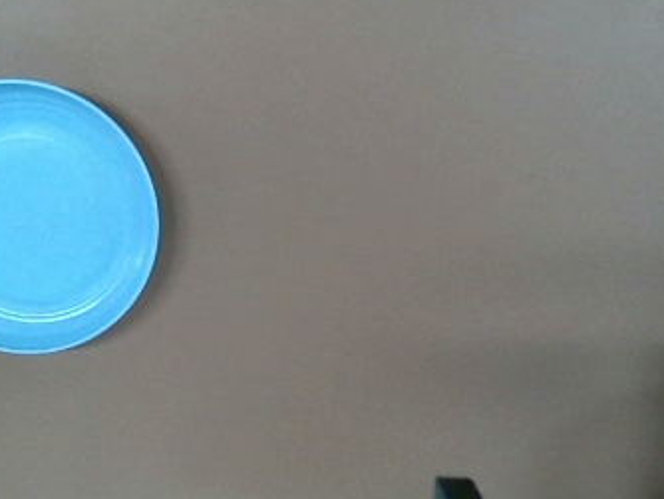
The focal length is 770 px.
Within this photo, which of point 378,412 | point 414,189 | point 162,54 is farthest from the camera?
point 378,412

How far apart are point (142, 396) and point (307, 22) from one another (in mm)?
306

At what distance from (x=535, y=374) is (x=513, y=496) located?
0.102 metres

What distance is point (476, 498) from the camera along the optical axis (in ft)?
0.467

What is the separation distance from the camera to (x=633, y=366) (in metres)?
0.609

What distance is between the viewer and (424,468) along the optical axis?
0.617 metres

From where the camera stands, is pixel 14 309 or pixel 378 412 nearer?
pixel 14 309

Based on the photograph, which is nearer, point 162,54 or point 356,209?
point 162,54

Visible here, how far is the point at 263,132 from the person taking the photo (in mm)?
546

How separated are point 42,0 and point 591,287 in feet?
1.471

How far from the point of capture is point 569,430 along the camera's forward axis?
0.618 metres

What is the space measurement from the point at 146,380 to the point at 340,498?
180 millimetres

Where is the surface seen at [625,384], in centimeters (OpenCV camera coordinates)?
(22.2, 10.3, 61.2)

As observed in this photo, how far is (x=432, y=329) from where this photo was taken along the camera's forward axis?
0.591 meters

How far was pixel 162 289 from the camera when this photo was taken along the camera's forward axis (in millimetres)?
569

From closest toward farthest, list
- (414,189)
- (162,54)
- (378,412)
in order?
(162,54) < (414,189) < (378,412)

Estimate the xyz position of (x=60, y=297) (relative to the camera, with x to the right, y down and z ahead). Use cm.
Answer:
(-20.2, 3.5, 55.8)

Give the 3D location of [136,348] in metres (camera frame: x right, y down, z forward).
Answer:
(-0.149, 0.075, 0.578)

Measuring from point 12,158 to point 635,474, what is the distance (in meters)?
0.533

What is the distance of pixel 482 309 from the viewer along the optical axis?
58.9cm

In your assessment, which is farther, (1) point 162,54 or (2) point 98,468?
(2) point 98,468

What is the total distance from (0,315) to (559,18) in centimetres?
45.6

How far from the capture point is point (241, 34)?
52.9cm
